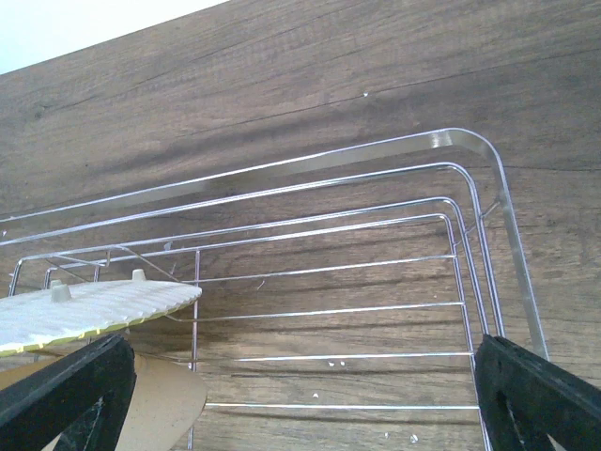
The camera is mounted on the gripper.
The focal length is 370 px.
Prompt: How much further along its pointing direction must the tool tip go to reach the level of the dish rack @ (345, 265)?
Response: About 173 mm.

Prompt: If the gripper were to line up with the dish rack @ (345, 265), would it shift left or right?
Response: Right.

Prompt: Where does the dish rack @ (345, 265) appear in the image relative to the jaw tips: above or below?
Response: Above.

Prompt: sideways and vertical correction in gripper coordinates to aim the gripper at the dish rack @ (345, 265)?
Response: Right by 32 mm; down by 77 mm.

